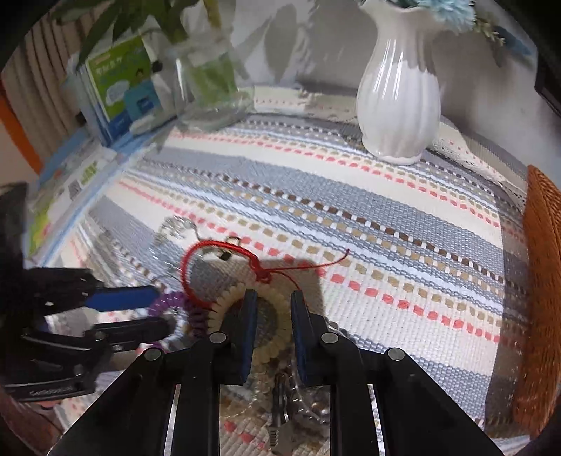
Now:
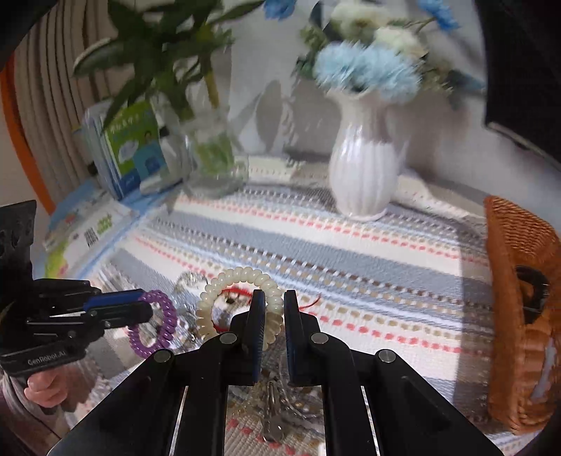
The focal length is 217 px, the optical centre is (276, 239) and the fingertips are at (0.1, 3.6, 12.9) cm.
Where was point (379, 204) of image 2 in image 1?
[418, 145]
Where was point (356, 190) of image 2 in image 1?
[392, 124]
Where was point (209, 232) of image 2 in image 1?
[203, 168]
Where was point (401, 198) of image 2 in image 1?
[437, 145]
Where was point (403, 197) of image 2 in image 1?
[440, 144]
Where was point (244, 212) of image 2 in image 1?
[247, 143]
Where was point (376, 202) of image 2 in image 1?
[415, 142]
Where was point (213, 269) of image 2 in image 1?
[205, 212]
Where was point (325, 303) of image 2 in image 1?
[354, 263]
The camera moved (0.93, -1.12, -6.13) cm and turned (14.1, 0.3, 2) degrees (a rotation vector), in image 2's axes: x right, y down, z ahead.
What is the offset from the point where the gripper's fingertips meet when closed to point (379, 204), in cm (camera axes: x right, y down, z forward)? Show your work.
Match in image 1: (418, 145)
Lens distortion: too large to triangulate
Estimated depth ≈ 24.8 cm
Right of the camera ≈ 12.9 cm
Down from the camera ≈ -4.4 cm
Offset = (right, down, depth) - fingertips = (12.9, -4.4, 24.8) - (0.1, 3.6, 12.9) = (12.8, -8.0, 11.9) cm
Between the fingers? no
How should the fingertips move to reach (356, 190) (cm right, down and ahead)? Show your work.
Match in image 1: (392, 124)
Lens distortion: too large to triangulate
Estimated depth ≈ 24.1 cm
Right of the camera ≈ 9.6 cm
Down from the camera ≈ -5.8 cm
Offset = (right, down, depth) - fingertips = (9.6, -5.8, 24.1) - (0.1, 3.6, 12.9) = (9.5, -9.4, 11.2) cm
Between the fingers? no
